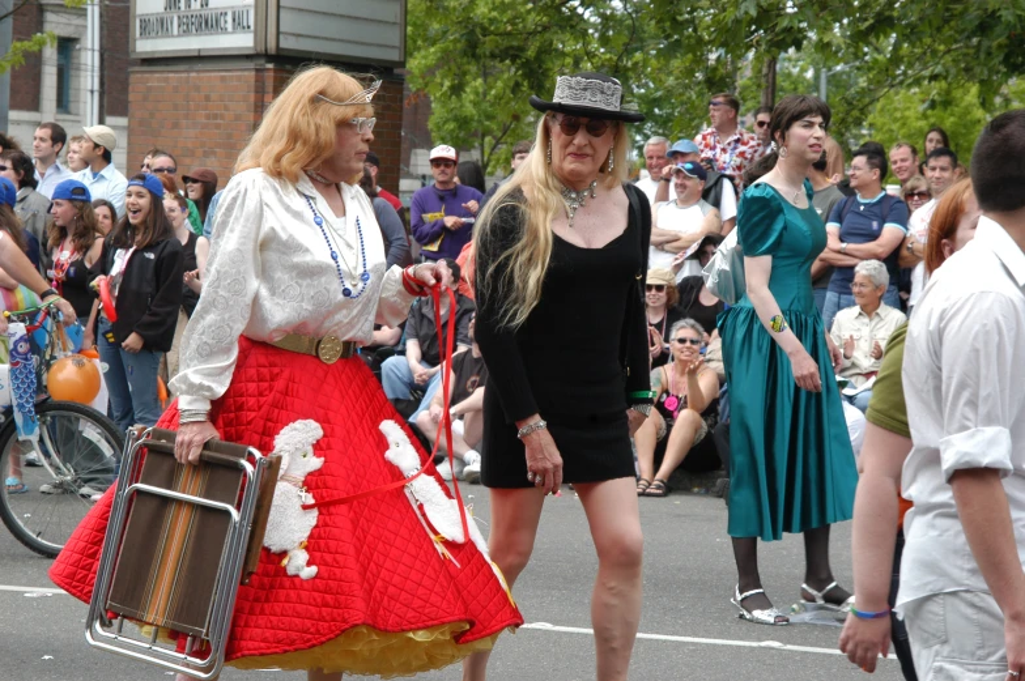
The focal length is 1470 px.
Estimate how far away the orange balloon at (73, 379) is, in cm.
786.7
